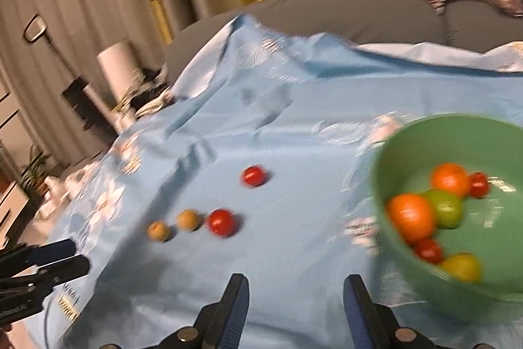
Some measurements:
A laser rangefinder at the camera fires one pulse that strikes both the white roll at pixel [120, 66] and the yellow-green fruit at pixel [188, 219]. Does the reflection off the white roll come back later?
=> yes
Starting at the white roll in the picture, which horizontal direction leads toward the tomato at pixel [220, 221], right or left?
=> right
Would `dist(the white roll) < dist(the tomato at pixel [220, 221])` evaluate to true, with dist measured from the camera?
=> no
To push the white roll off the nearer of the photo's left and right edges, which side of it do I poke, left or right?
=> right
